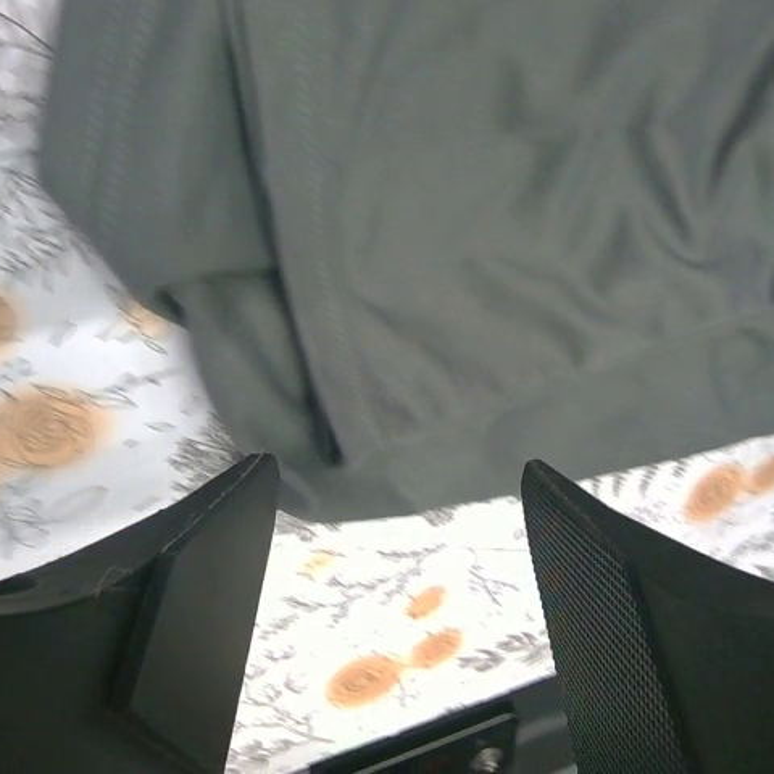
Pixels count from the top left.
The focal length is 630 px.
[request] What left-right shift would put the TCP in line with the grey cloth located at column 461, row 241?
[reply] 0.9in to the right
[request] After a 2in push forward along its pointing axis, is the end effector still shy of the grey cloth?
[reply] Yes
